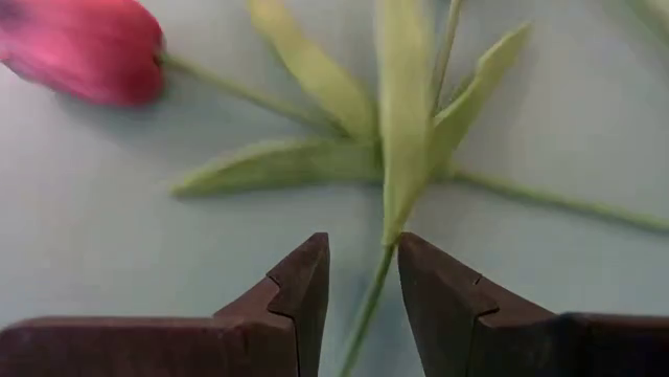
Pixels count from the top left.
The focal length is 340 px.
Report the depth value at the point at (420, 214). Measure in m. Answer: 0.125 m
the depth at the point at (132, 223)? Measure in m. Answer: 0.104 m
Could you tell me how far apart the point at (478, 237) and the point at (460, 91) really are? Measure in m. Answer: 0.060 m
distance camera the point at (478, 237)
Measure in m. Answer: 0.129 m
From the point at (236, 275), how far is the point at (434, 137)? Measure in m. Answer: 0.085 m
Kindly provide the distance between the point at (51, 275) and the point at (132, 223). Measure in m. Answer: 0.026 m
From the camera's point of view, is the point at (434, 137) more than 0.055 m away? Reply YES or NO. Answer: YES
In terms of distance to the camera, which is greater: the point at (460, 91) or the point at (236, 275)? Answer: the point at (460, 91)
